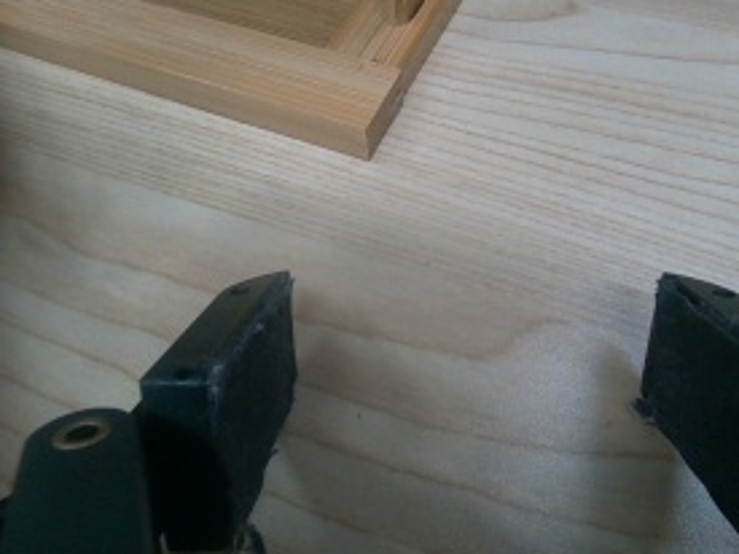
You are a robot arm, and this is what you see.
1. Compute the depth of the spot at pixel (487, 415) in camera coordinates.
10.4 centimetres
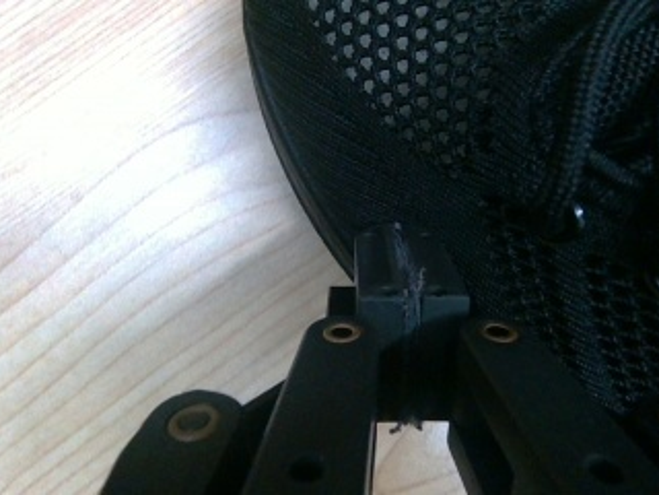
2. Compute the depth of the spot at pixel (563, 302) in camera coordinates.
11.7 centimetres
